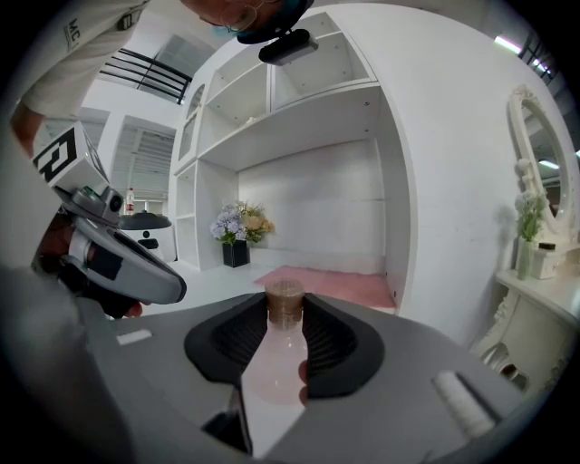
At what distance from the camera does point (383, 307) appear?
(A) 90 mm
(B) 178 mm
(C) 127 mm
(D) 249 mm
(D)
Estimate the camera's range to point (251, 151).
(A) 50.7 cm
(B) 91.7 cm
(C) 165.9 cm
(A)
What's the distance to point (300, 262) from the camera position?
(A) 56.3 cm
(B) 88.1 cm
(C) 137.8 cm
(A)
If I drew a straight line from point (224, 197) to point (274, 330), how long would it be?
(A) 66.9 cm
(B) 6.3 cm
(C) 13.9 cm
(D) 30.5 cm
(A)
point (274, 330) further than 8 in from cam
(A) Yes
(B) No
(B)
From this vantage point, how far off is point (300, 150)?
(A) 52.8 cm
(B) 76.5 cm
(A)
